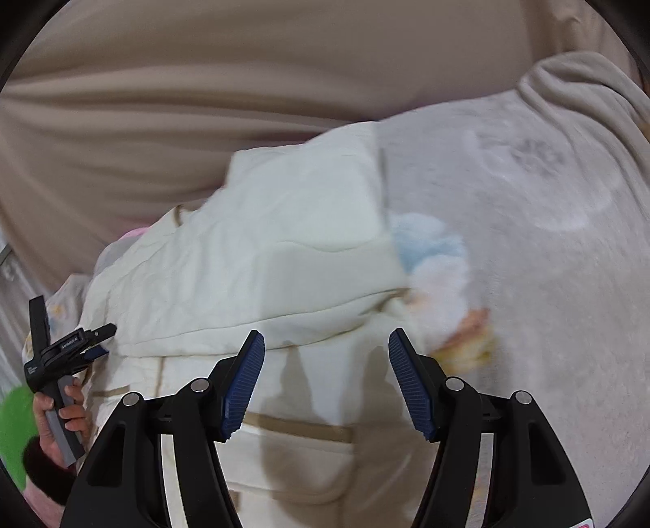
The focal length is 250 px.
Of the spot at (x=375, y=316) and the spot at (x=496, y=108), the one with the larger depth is the spot at (x=496, y=108).
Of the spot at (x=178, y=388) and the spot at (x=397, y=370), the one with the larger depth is the spot at (x=178, y=388).
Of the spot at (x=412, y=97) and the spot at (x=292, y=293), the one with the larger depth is the spot at (x=412, y=97).
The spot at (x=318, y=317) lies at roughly 6 inches from the camera.
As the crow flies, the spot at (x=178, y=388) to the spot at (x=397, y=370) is 7 inches.
